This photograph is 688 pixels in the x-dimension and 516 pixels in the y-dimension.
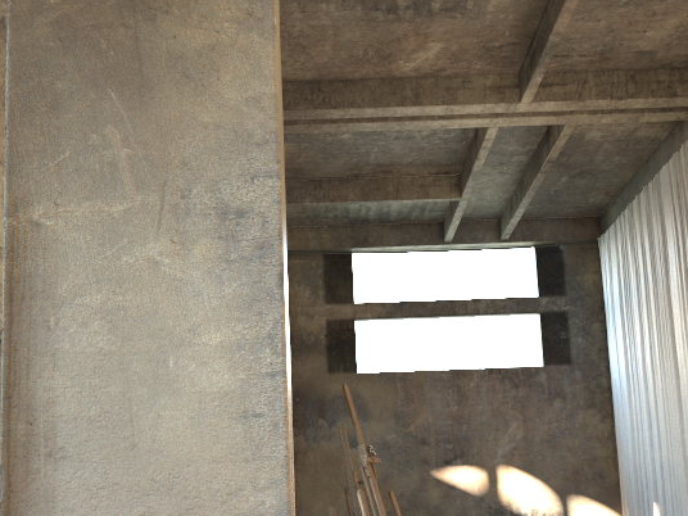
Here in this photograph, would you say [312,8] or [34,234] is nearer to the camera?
[34,234]

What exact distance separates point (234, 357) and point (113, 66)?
4.25ft

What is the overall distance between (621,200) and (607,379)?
458 centimetres

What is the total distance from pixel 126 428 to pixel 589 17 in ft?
49.5

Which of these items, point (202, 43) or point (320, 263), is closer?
point (202, 43)

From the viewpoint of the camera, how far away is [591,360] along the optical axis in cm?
2828

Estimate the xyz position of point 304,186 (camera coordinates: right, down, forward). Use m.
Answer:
(-0.87, -1.56, 25.01)

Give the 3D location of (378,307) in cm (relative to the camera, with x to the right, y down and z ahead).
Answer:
(86, 126, 2852)

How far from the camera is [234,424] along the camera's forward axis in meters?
4.26

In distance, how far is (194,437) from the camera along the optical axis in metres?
4.24

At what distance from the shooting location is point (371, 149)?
23.3 metres

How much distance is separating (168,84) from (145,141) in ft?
0.85

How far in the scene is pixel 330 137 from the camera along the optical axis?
74.1 feet

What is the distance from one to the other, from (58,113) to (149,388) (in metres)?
1.18

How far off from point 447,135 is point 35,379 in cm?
1893

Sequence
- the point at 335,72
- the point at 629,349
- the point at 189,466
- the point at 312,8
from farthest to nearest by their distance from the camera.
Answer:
1. the point at 629,349
2. the point at 335,72
3. the point at 312,8
4. the point at 189,466

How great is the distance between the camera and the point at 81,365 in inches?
169

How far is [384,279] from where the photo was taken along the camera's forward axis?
57.8 metres

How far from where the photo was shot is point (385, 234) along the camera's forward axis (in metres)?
28.7

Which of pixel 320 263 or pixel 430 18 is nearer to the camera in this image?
pixel 430 18

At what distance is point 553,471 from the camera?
27.6m

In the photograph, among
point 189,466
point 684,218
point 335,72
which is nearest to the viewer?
point 189,466

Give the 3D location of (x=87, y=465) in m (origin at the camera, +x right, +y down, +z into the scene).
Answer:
(-0.97, 0.78, 4.21)
